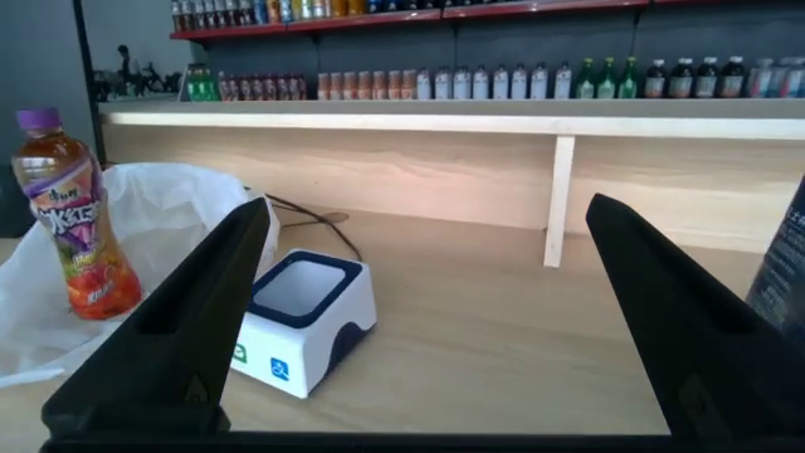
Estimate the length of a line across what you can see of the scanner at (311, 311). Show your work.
True size ≈ 13.1 cm
Opposite edges: (285, 391), (330, 255)
Apparent size = √((330 − 285)² + (391 − 255)²) = 143 px
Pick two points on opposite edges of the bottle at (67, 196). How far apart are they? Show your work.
True size ≈ 22.3 cm
Opposite edges: (32, 111), (117, 315)
Apparent size = √((117 − 32)² + (315 − 111)²) = 221 px
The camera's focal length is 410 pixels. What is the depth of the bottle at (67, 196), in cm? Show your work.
Depth = focal length × true size ÷ apparent size = 410 × 22.3 ÷ 221 = 41.4 cm
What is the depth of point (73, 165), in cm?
40.5
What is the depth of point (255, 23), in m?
2.035
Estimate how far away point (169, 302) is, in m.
0.082
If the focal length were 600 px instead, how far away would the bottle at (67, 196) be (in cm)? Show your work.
Depth = focal length × true size ÷ apparent size = 600 × 22.3 ÷ 221 = 60.5 cm
